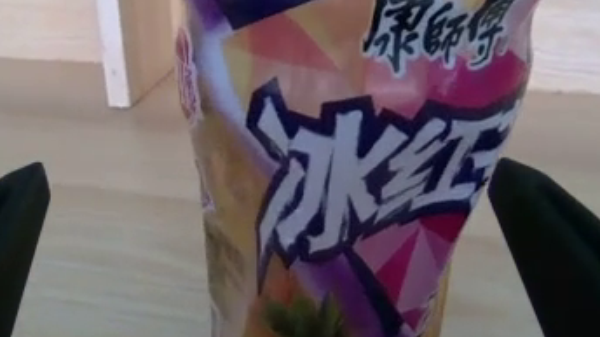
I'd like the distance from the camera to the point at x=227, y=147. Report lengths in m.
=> 0.09 m
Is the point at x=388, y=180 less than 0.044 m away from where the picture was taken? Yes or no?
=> no
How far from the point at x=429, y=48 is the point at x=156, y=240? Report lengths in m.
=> 0.22 m
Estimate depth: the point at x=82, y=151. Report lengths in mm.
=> 358 mm
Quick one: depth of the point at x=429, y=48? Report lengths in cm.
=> 7 cm
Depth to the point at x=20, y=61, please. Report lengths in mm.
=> 529 mm
